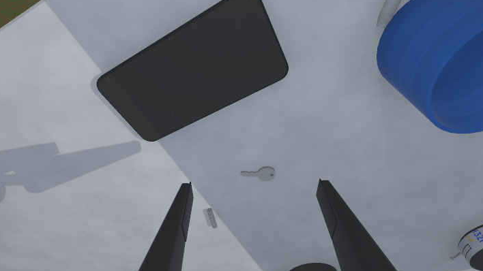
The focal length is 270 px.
Is the tool tip left of the spot at (381, 48)? Return a boolean.
true
How far is the phone from where the fingertips are, in m? Roughly is fine.
~0.12 m
On which side, left or right, of the fingers is the driver bit?
left
